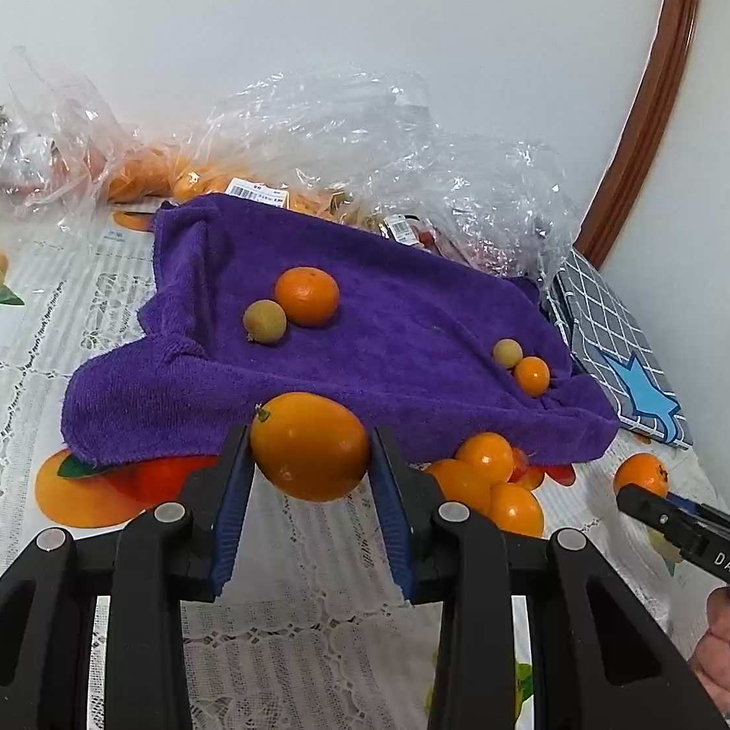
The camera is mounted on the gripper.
Q: Is the oval kumquat thinner than 7 cm in width?
A: yes
Q: Could you work out how the oval kumquat at (309, 446) must move to reach the rumpled purple towel at (382, 325), in terms of the camera's left/right, up/down and forward/back? Answer in cm.
A: 5.4 to the right; 3.6 up; 19.0 forward
